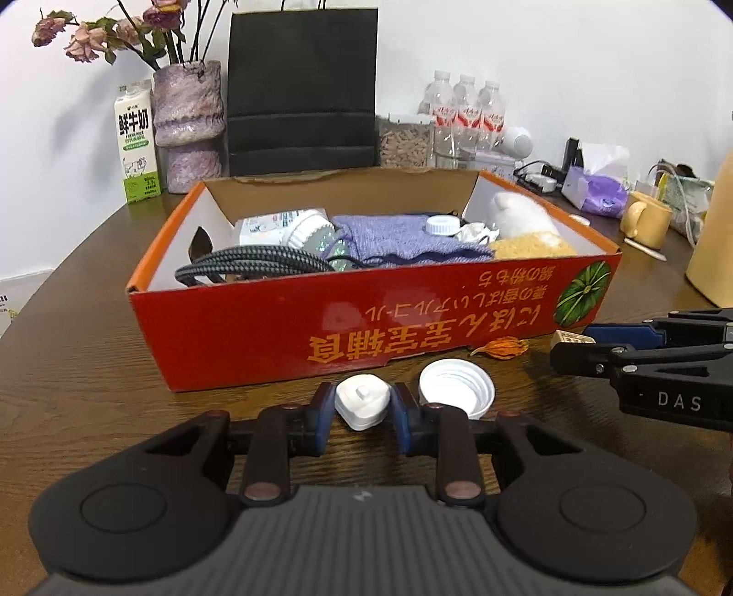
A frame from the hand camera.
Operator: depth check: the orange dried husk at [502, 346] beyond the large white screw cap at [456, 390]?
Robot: Yep.
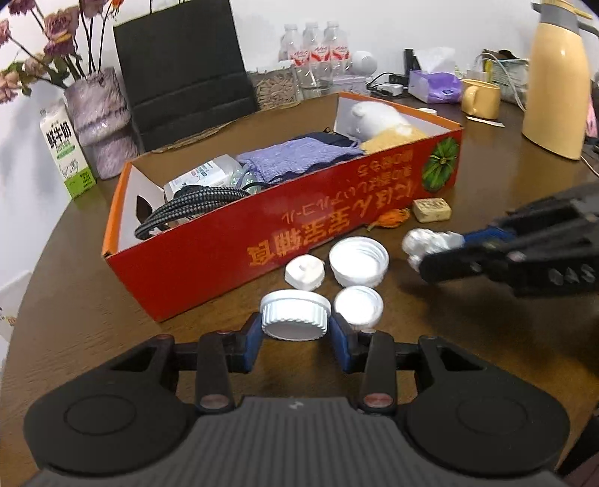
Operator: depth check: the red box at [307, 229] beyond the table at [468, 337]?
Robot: Yep.
